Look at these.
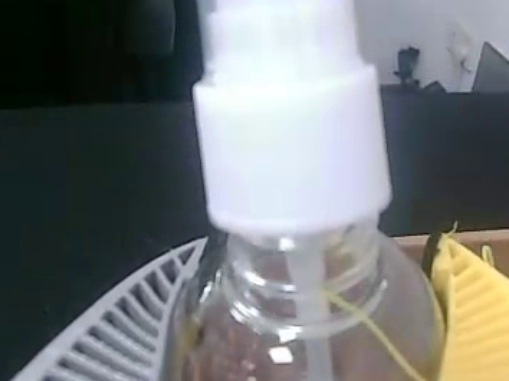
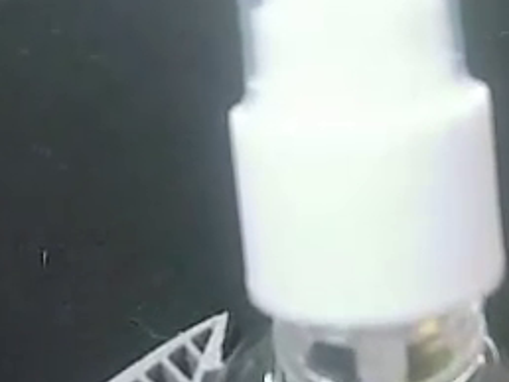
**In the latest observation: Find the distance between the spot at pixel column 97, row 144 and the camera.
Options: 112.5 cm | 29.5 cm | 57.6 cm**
29.5 cm

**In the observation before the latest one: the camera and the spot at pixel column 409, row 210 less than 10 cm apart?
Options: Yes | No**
No

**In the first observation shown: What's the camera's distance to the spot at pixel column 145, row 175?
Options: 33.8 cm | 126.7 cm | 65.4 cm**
33.8 cm

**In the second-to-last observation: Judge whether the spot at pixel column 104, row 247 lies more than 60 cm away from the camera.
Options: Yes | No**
No

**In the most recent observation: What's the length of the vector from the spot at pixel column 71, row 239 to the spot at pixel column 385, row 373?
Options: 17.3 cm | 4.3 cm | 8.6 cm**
17.3 cm

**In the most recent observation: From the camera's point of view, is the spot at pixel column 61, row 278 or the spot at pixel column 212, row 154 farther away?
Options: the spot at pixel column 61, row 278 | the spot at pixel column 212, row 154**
the spot at pixel column 212, row 154

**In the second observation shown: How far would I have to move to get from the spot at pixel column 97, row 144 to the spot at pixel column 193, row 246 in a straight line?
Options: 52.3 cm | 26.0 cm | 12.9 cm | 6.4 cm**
6.4 cm

